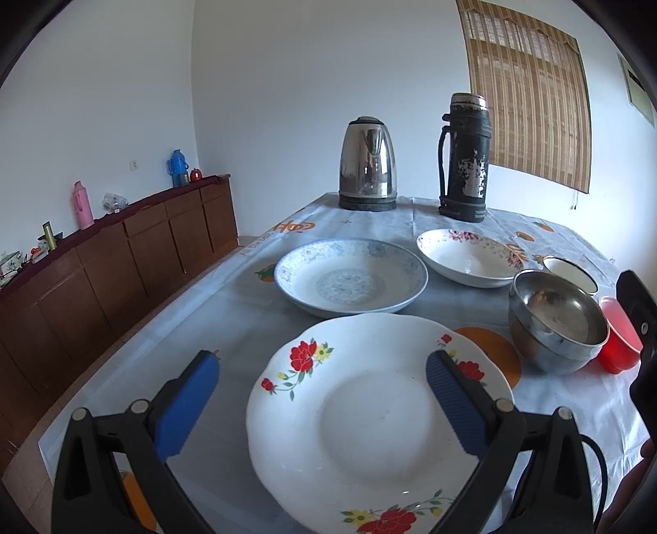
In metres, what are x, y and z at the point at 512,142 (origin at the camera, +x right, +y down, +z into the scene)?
(1.405, -1.018, 1.233)

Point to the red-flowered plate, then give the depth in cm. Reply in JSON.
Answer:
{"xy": [370, 415], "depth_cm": 15.5}

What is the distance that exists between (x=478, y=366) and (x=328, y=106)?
2002 millimetres

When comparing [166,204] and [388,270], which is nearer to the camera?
[388,270]

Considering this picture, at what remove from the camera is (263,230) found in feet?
7.82

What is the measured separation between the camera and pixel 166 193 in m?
1.72

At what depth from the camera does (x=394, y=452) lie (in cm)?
12.8

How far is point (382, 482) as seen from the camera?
0.11 meters

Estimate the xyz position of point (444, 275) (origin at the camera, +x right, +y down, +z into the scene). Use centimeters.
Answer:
(15.6, -0.7, 29.3)

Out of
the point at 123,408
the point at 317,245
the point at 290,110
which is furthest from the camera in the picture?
the point at 290,110

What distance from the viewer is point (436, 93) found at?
1260 millimetres

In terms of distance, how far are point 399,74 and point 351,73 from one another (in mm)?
358

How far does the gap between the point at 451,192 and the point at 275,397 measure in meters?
0.60

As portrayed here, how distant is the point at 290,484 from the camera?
0.327 feet

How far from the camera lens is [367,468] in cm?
12.1

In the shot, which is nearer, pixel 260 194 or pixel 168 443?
pixel 168 443

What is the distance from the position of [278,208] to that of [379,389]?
7.236 feet

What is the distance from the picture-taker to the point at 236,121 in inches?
74.02
